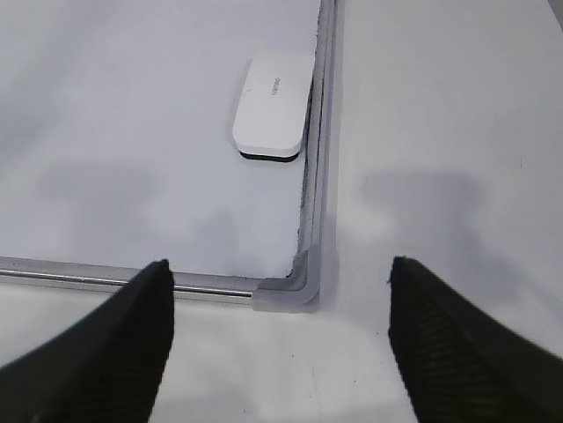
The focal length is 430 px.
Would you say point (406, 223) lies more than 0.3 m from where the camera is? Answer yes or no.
Yes.
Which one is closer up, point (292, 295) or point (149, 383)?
Point (149, 383), it seems.
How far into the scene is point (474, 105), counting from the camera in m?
Maybe 0.434 m.
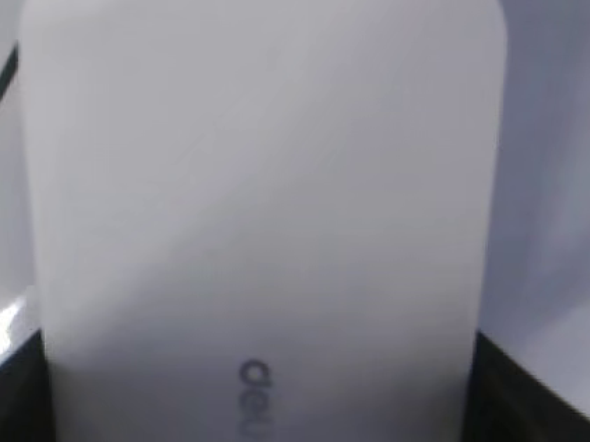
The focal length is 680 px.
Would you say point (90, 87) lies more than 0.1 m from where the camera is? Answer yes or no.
No.
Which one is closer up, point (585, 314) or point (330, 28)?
Point (330, 28), it seems.
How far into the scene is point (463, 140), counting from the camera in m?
Maybe 0.087 m.
